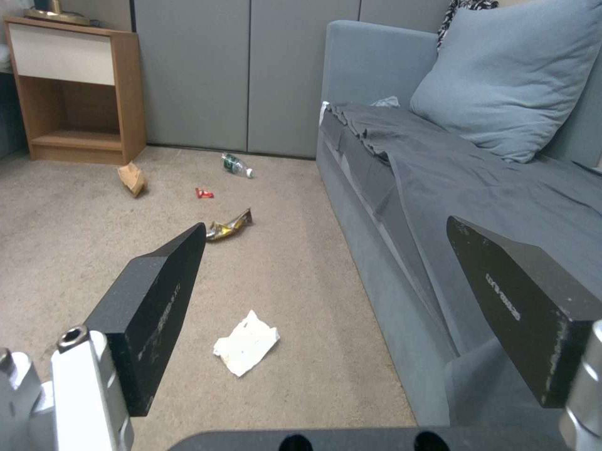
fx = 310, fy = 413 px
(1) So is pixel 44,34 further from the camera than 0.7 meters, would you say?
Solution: yes
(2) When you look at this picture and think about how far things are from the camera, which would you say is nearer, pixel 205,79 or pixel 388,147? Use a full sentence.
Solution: Of pixel 205,79 and pixel 388,147, the shallower in depth is pixel 388,147.
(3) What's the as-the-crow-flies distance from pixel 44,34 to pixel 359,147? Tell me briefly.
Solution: The Euclidean distance from pixel 44,34 to pixel 359,147 measures 1.232 meters.
